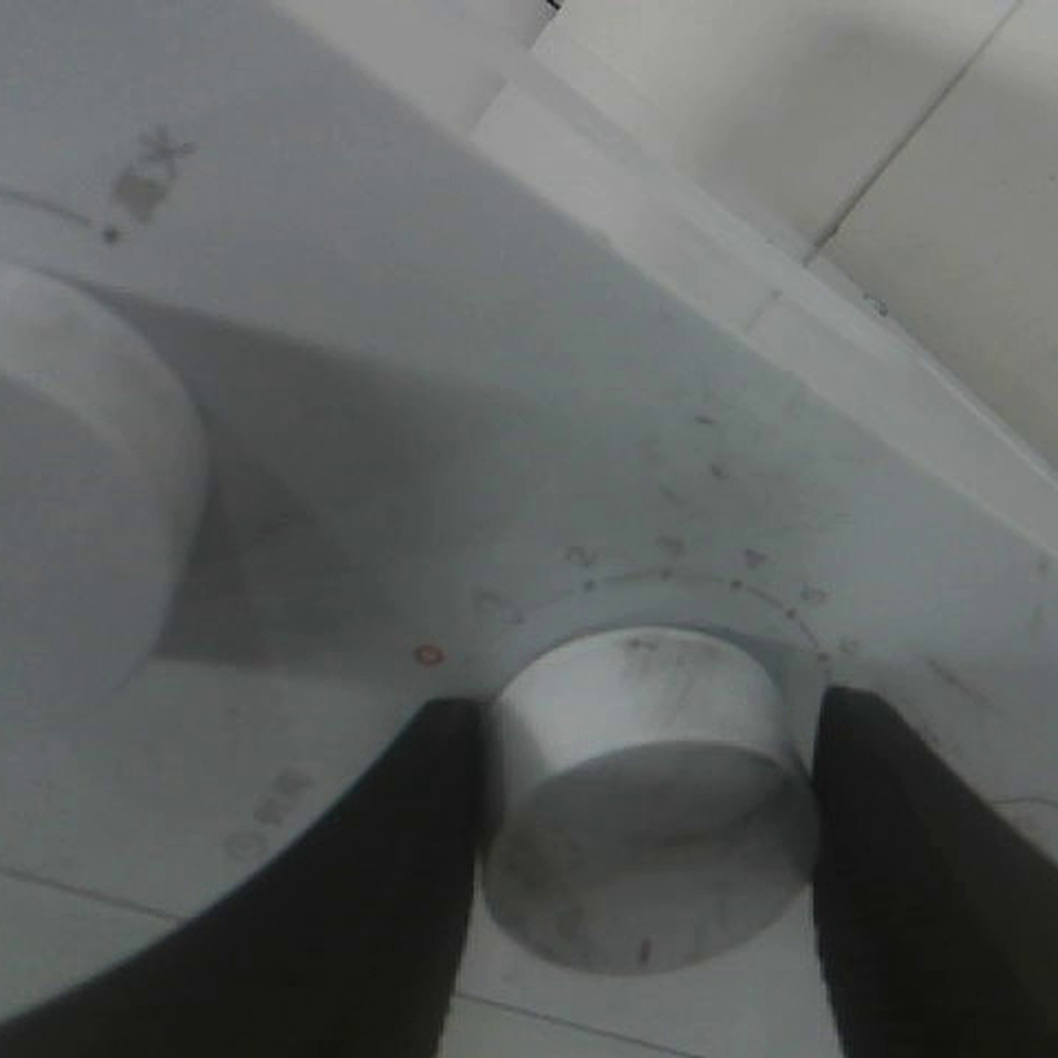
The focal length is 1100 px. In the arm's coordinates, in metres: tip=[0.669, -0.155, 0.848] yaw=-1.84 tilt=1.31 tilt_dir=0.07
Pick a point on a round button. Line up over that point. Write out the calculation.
Round button: at (71, 446)
Going straight down, the gripper lands at: (643, 772)
Gap right in the picture ~ 0.012 m (as if seen from straight overhead; perspective puts the point's pixel left of the landing spot)
Gap up in the picture ~ -0.002 m
Picture right, in the arm's axes = (cos(yaw), sin(yaw)) = (cos(-1.84), sin(-1.84)) = (-0.266, -0.964)
Picture up, in the arm's axes = (-sin(yaw), cos(yaw)) = (0.964, -0.266)
Move = gap right * picture right + gap up * picture up = 0.012 * (-0.266, -0.964) + (-0.002) * (0.964, -0.266) = (-0.005, -0.011) m
Target = tip + move = (0.669, -0.155) + (-0.005, -0.011) = (0.664, -0.166) m
Distance to move = sqrt((-0.005)**2 + (-0.011)**2) = 0.012 m
Lined up before the move (within 0.02 m)? 0.012 < 0.02, so yes
